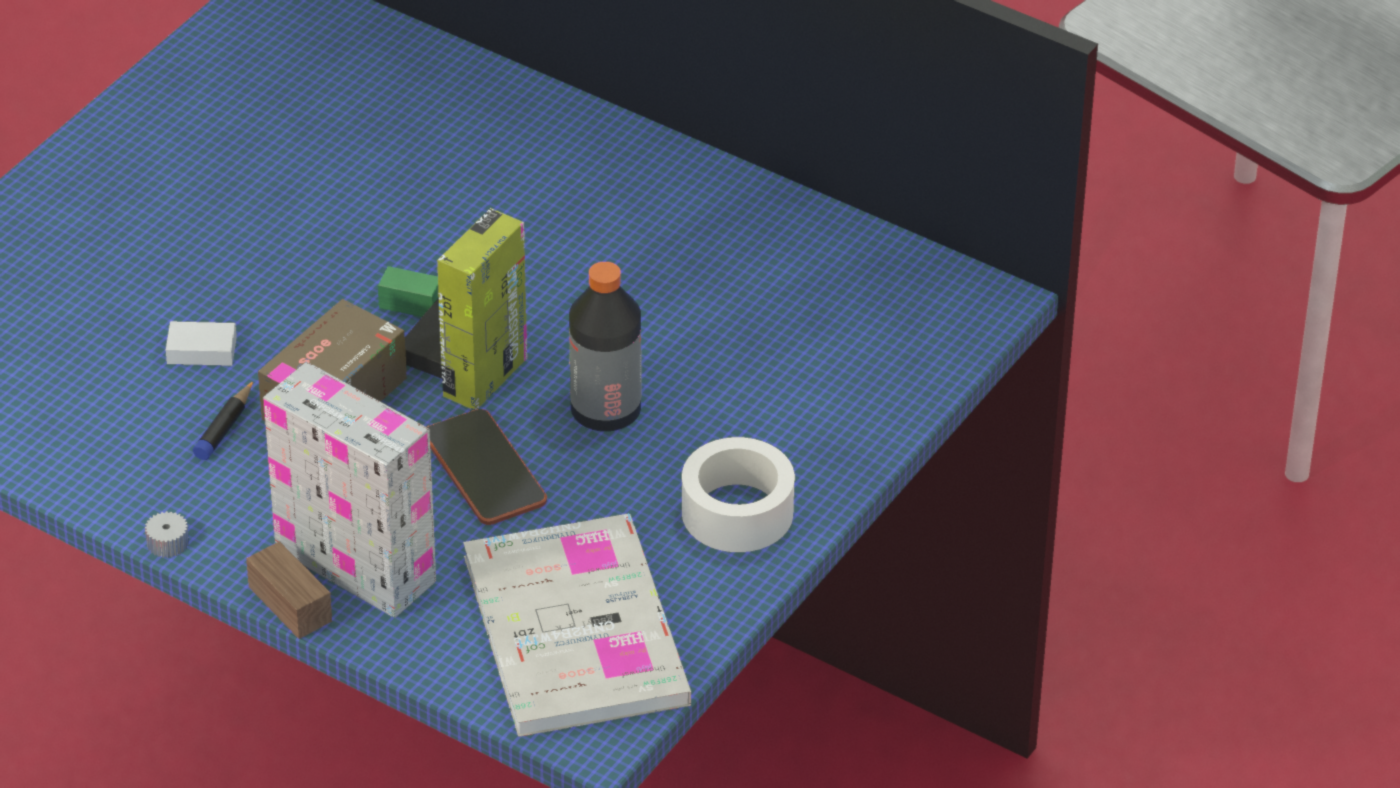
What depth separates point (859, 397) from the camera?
14.604ft

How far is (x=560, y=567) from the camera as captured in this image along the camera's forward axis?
13.950 feet

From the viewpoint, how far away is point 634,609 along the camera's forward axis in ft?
13.823

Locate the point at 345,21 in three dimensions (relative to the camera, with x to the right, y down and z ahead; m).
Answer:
(-0.380, -0.399, 4.869)

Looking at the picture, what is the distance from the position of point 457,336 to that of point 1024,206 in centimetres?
58.7

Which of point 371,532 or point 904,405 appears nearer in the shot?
point 371,532

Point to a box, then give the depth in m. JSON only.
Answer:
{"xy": [201, 343], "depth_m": 4.470}

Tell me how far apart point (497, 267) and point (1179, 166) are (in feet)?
5.358

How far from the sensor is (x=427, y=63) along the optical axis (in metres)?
4.819

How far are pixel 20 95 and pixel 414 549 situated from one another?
1.833 m

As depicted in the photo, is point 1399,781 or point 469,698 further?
point 1399,781

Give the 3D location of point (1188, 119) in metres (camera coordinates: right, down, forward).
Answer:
(0.553, -0.311, 5.143)

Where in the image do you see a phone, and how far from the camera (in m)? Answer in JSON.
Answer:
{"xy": [485, 467], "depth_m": 4.364}

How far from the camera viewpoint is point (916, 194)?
4.592 metres

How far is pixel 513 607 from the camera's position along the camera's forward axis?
4214 millimetres

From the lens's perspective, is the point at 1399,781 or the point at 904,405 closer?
the point at 904,405

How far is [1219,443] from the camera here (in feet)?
17.713

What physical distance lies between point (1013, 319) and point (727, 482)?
0.372m

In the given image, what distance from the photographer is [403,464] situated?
13.506 feet
